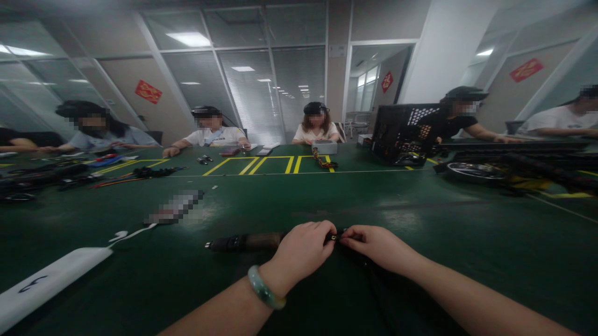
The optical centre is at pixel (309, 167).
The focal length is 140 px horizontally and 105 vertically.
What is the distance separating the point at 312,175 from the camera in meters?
0.624

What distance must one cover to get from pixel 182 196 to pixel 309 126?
1122mm

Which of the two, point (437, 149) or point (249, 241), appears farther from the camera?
point (437, 149)

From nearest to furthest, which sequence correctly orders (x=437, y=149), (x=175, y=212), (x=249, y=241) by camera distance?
1. (x=249, y=241)
2. (x=175, y=212)
3. (x=437, y=149)

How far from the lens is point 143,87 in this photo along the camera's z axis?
242.6 cm

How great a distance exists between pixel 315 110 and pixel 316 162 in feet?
2.367

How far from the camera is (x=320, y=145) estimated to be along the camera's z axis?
89.3cm

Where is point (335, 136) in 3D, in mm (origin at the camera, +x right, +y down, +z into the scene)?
(229, -363, 1284)

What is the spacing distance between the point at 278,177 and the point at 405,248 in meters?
0.515

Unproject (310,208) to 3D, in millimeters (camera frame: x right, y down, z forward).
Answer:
(4, 166, 436)

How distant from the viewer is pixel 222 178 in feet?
2.167

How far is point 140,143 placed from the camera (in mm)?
1447

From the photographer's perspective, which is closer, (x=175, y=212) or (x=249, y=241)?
(x=249, y=241)

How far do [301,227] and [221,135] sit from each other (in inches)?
54.66

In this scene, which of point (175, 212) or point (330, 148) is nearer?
point (175, 212)

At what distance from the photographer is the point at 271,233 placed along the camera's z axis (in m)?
0.305

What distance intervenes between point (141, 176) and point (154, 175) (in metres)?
0.048

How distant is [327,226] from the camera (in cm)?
28.6

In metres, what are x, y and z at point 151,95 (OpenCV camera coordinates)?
(-2.912, -1.751, 2.656)

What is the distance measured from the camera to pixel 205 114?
3.769 feet

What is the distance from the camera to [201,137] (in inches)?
50.82

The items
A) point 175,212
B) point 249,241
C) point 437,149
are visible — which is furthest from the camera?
point 437,149

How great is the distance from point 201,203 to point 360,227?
0.491 m
